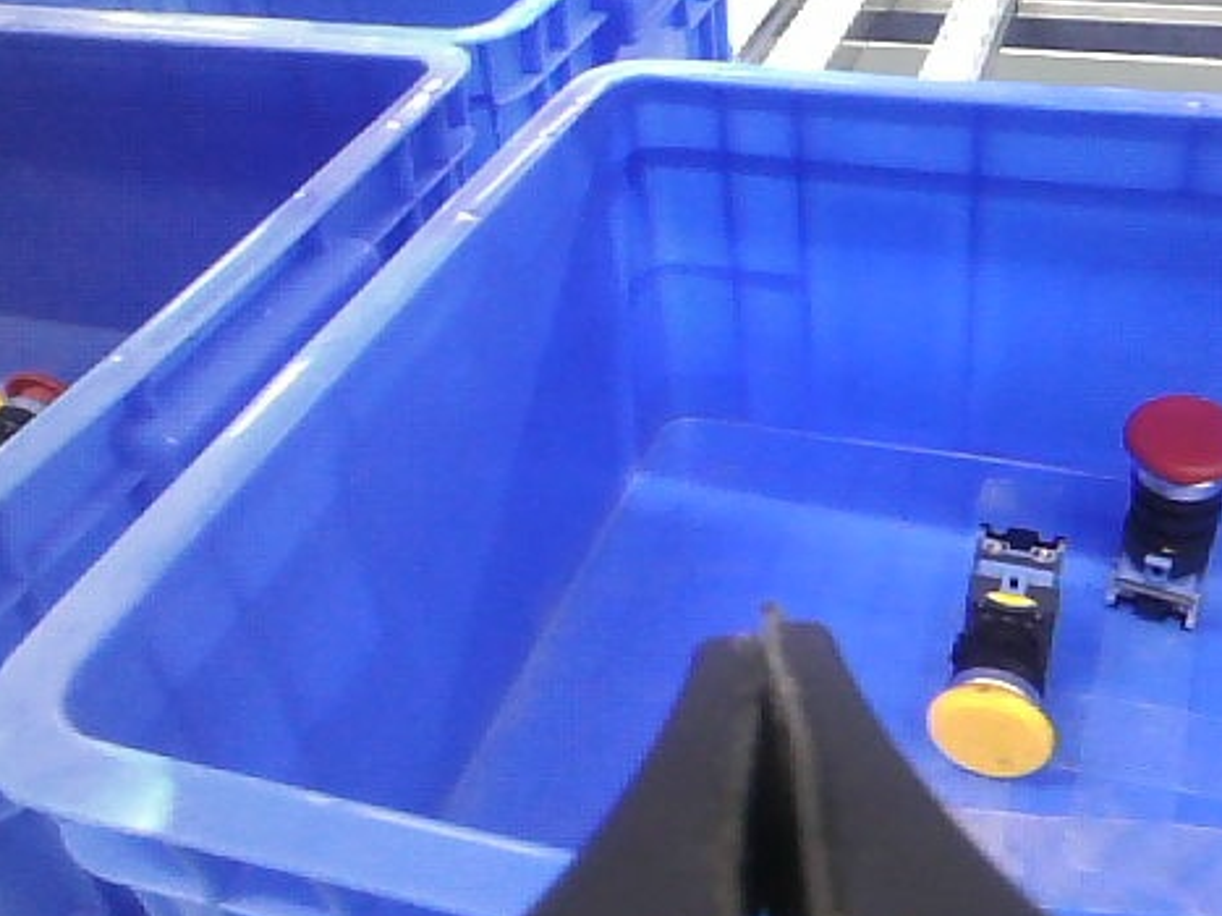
**Question:** If this photo were placed immediately to the left of another photo, would the box at (147, 202) be closer to the join than to this photo's outer edge?
**Answer:** no

**Question:** If this photo were placed immediately to the left of another photo, would the yellow button at (990, 726) be closer to the join than to this photo's outer edge?
**Answer:** yes

**Question:** After turning the printed photo 360 degrees, which side of the yellow button at (990, 726) is the red button at (1186, 438) on, left or right?
**Answer:** right

**Question:** Sliding a ruler held flat across the picture from its top edge downward, which of the red button at (1186, 438) or the yellow button at (990, 726) does the ruler reach first?
**Answer:** the red button

**Question:** Turning the camera which way, left or right, would fail to move the box at (147, 202) toward the centre of the frame?
**Answer:** right

**Question:** Starting from the centre of the picture, which direction leads toward the red button at (1186, 438), right or left?
**Answer:** right

